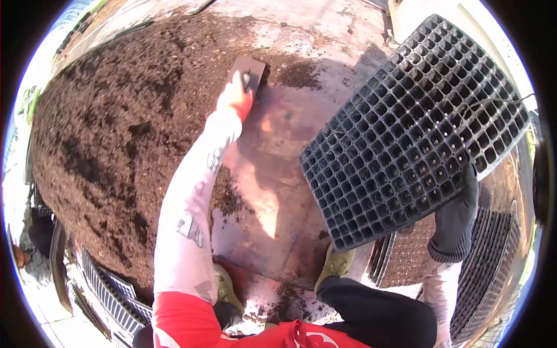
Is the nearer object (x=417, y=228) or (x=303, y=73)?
(x=417, y=228)

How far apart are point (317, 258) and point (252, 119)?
0.49 metres

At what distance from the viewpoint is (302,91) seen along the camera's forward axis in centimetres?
51.6

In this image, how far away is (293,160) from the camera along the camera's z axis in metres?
0.53

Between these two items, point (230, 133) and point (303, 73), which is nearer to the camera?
point (230, 133)

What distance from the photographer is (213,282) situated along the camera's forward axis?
0.20m

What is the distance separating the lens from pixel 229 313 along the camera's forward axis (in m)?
0.43

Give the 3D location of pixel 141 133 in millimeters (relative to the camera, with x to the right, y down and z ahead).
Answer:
(-430, -164, 433)

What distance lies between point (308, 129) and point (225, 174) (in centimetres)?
28.7

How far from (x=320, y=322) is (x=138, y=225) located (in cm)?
77.7

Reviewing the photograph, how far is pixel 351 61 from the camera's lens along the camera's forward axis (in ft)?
1.67

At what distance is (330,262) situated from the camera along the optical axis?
0.48 meters

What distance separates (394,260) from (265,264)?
414mm

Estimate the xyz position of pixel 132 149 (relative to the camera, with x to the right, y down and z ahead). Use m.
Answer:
(-0.448, -0.110, 0.415)

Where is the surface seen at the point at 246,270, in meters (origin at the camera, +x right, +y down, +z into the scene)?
(-0.096, 0.289, 0.541)

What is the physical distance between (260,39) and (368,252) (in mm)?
879

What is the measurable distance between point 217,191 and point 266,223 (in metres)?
0.18

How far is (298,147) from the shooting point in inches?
20.72

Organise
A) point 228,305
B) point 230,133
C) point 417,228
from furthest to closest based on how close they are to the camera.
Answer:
point 228,305
point 417,228
point 230,133

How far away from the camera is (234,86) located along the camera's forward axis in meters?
0.36

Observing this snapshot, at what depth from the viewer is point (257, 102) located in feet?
1.73

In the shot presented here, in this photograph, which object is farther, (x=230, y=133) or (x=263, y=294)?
(x=263, y=294)

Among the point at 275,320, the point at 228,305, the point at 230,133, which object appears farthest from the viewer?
the point at 275,320
